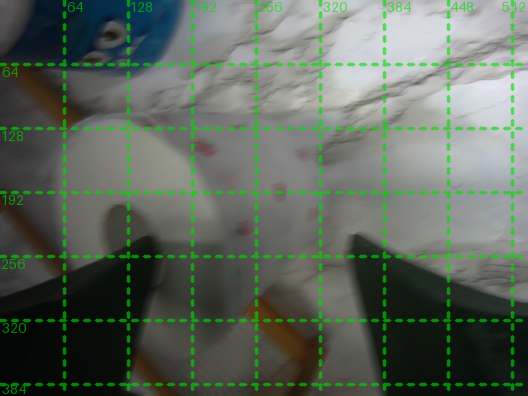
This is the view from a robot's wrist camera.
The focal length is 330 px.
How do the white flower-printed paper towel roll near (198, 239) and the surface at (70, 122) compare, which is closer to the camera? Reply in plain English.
Of the white flower-printed paper towel roll near (198, 239) and the surface at (70, 122), the lower depth value goes to the white flower-printed paper towel roll near (198, 239).
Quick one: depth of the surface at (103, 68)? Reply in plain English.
From where the picture was taken, the surface at (103, 68) is about 231 mm away.
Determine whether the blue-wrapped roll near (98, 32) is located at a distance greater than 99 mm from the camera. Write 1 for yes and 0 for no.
1
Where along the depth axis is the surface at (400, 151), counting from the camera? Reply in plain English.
The distance from the camera to the surface at (400, 151) is 187 mm.
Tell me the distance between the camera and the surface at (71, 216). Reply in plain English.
The surface at (71, 216) appears at a camera distance of 154 mm.
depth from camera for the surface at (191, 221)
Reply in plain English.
The depth of the surface at (191, 221) is 121 mm.
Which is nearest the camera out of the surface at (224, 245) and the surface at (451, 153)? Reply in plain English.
Of the surface at (224, 245) and the surface at (451, 153), the shallower in depth is the surface at (224, 245).
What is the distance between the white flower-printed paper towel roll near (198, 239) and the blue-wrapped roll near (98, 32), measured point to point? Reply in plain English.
The distance from the white flower-printed paper towel roll near (198, 239) to the blue-wrapped roll near (98, 32) is 156 mm.
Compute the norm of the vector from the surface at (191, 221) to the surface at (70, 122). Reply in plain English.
The real-world distance between the surface at (191, 221) and the surface at (70, 122) is approximately 228 mm.
